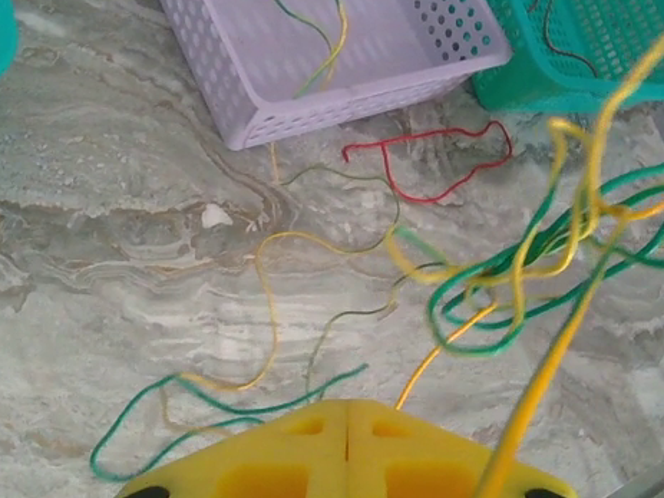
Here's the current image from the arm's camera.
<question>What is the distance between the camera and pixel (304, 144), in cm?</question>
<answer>About 45 centimetres</answer>
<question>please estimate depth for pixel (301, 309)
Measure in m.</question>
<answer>About 0.40 metres</answer>
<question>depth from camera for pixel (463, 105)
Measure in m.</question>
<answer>About 0.54 metres</answer>
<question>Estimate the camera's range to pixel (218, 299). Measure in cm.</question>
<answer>About 38 centimetres</answer>
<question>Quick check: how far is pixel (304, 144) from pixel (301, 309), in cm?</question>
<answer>About 13 centimetres</answer>
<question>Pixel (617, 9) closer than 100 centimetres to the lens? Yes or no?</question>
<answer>Yes</answer>
